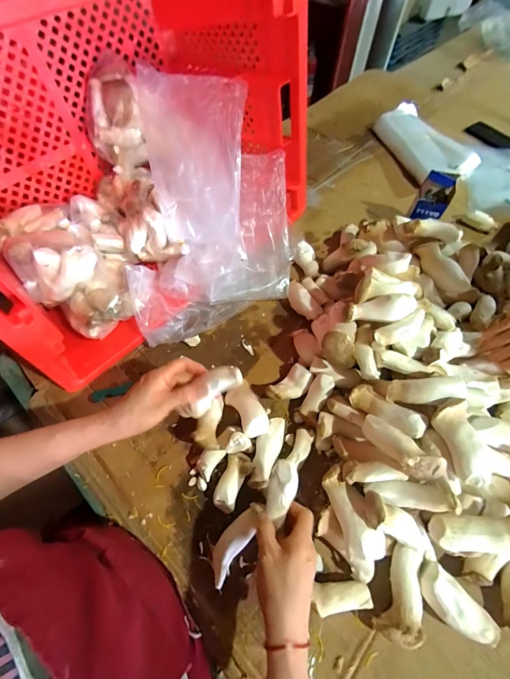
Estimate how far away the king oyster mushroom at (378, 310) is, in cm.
48.4
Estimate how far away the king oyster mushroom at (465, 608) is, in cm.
38.8
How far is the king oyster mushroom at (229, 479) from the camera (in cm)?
46.6
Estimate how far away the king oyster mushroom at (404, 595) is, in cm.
39.2
